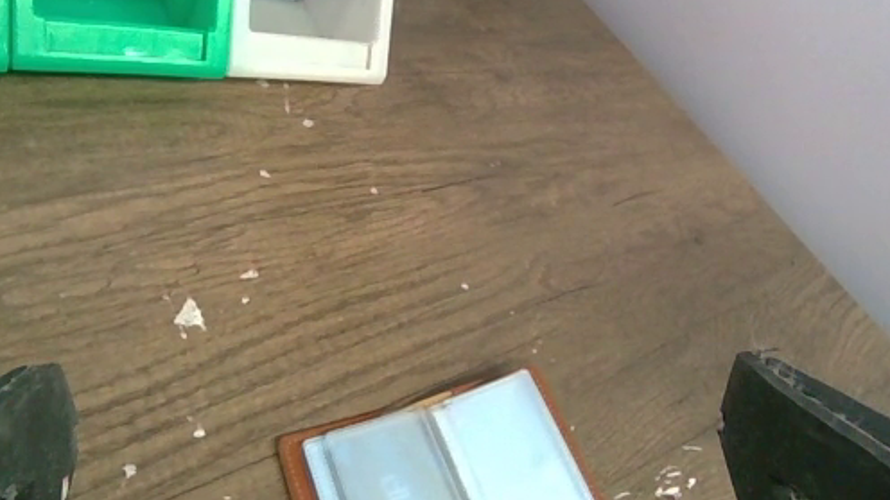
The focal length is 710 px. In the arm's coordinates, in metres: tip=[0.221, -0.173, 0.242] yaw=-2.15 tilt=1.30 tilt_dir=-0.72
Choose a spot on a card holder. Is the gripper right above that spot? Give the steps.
Card holder: pixel (472, 490)
Going straight down, the gripper lands: below the picture
Offset right in the picture ≈ 0.145 m
Offset up in the picture ≈ 0.090 m
Picture right, in the arm's axes = (cos(yaw), sin(yaw)) = (cos(-2.15), sin(-2.15)) = (-0.547, -0.837)
Picture up, in the arm's axes = (-sin(yaw), cos(yaw)) = (0.837, -0.547)
Move = offset right · picture right + offset up · picture up = 0.145 · (-0.547, -0.837) + 0.090 · (0.837, -0.547) = (-0.004, -0.171) m
New position = tip + move = (0.221, -0.173) + (-0.004, -0.171) = (0.217, -0.344) m
Length of the move = √((-0.004)² + (-0.171)²) = 0.171 m
Lined up (within 0.02 m)? 0.171 ≥ 0.02, so no
